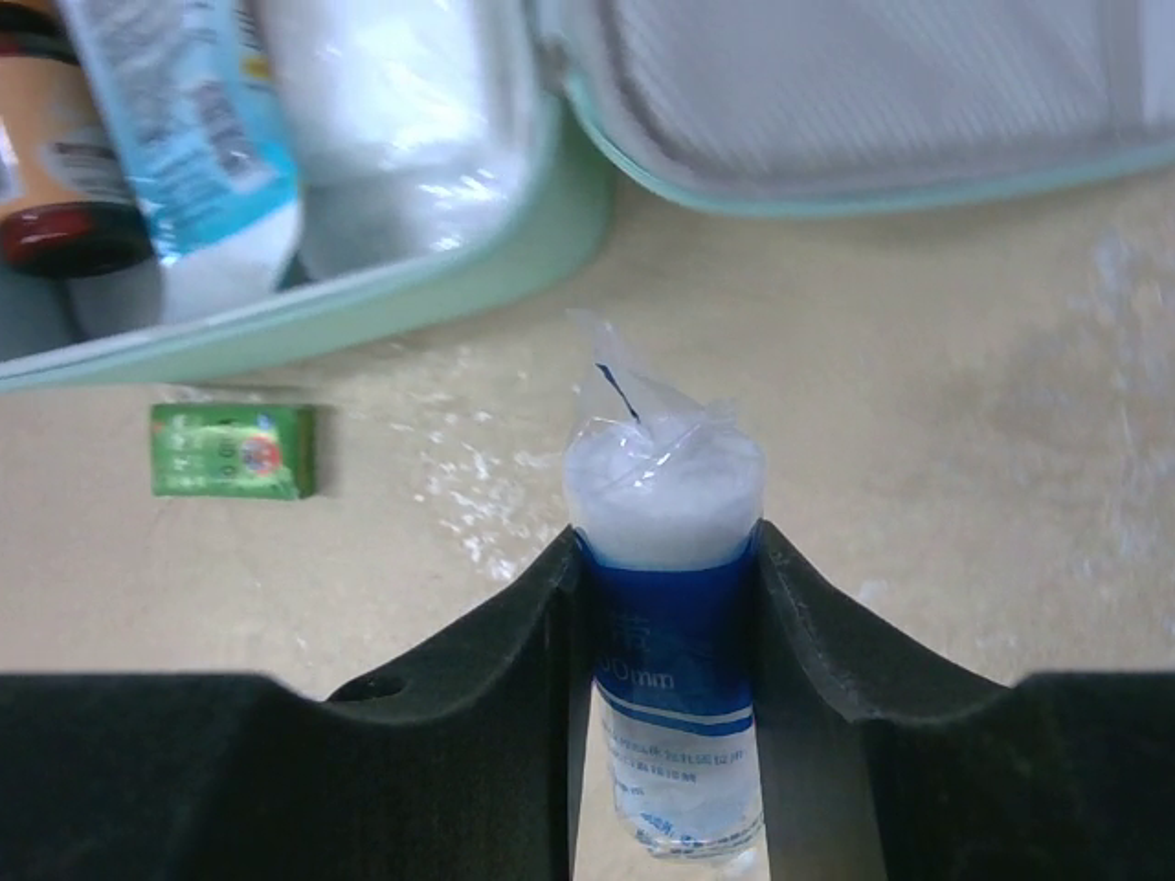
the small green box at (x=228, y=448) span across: 3.4 cm
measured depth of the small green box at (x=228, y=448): 28.9 cm
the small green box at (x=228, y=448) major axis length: 5.9 cm
